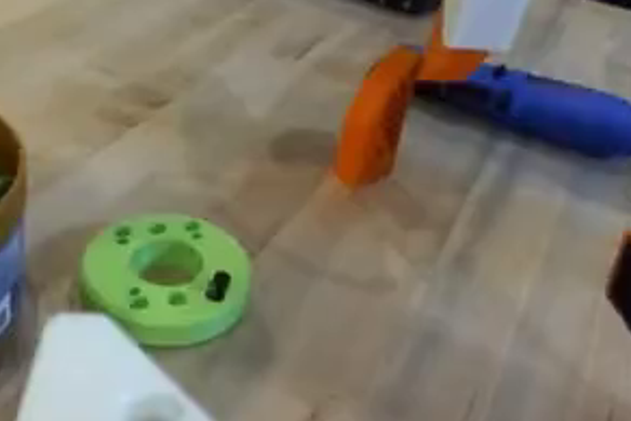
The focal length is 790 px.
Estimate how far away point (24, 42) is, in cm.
64.2
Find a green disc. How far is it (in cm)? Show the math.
Location: (165, 264)
Edges: (81, 280), (249, 280)
Span in pixels = 249 − 81 = 168 px
Physical span ≈ 8.4 cm
Depth = focal length × physical span / span in pixels = 790 × 8.4 / 168 = 39.5 cm
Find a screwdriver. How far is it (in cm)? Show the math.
Location: (573, 115)
Edges: (542, 139), (560, 81)
Span in pixels = √((560 − 542)² + (139 − 81)²) = 61 px
Physical span ≈ 4.4 cm
Depth = focal length × physical span / span in pixels = 790 × 4.4 / 61 = 57.0 cm
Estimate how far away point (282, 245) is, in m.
0.462
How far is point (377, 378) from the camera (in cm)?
38.4
